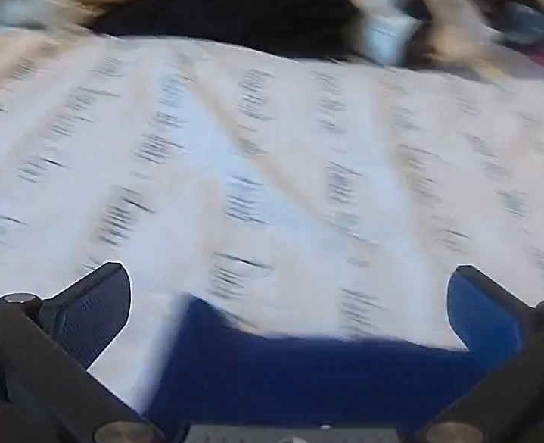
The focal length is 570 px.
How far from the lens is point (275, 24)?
578 mm

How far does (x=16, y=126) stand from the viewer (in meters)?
0.363

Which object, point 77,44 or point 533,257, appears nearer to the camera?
point 533,257

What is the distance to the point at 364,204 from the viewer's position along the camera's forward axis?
360mm

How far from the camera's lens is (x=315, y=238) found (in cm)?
32.5

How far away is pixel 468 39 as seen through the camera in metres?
0.676

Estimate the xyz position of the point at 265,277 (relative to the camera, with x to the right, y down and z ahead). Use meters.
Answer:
(-0.003, 0.029, 0.296)

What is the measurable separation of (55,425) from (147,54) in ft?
1.518

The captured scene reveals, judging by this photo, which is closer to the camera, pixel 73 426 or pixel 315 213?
pixel 73 426

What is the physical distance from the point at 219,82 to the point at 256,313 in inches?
9.98

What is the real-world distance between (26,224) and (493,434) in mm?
282

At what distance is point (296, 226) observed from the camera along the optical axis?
0.333 meters

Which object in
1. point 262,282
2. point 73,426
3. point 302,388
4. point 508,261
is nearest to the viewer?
point 73,426

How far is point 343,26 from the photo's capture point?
62.0 cm

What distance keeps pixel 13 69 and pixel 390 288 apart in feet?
1.123

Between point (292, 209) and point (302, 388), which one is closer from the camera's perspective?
point (302, 388)

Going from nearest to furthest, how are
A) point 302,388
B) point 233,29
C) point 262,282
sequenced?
point 302,388
point 262,282
point 233,29

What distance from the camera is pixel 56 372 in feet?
0.254

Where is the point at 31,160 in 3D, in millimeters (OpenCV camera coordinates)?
(-155, -35, 338)

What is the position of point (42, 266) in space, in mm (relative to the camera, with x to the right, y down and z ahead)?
(-116, 26, 270)

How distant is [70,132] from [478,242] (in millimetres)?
283

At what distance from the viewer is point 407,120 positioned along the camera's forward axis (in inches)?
18.29

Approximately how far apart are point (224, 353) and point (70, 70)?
0.309 m
